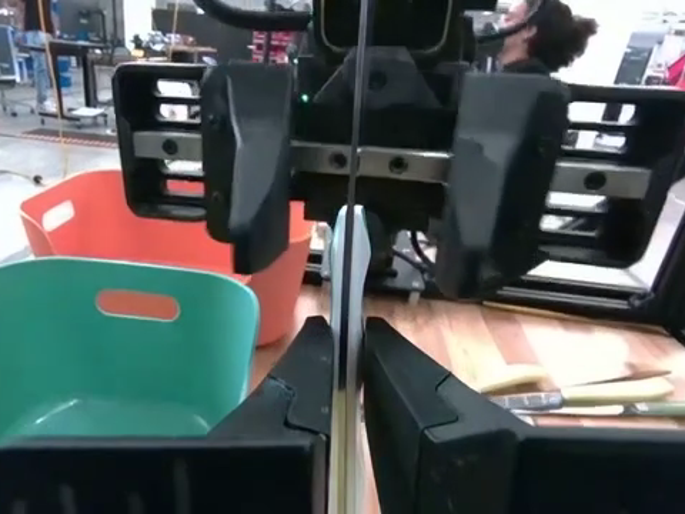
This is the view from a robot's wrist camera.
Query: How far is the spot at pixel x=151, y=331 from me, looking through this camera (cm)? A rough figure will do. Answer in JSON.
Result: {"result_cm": 33}
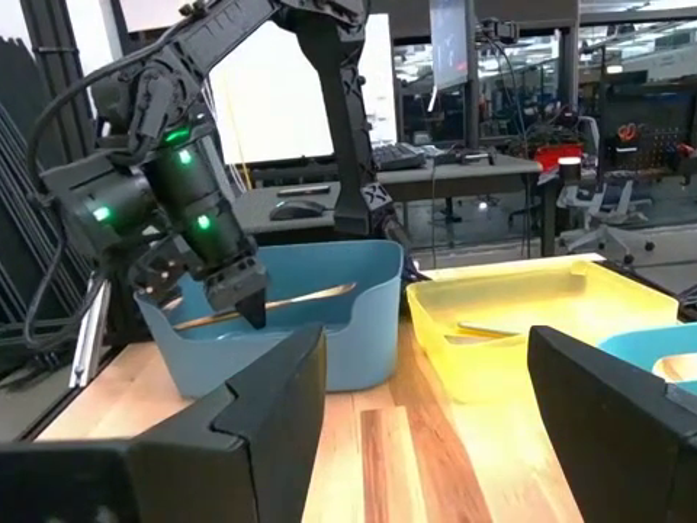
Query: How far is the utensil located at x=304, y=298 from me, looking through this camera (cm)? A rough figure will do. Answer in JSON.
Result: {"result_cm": 61}
